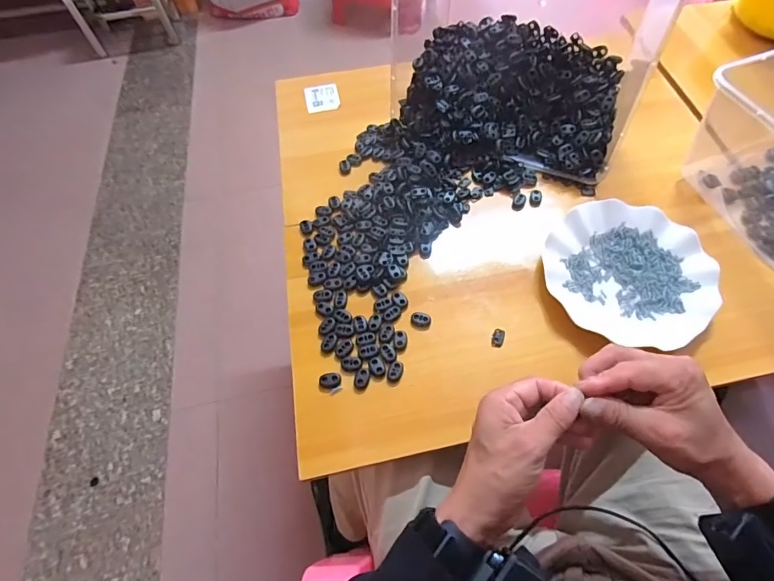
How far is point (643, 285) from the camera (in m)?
0.476
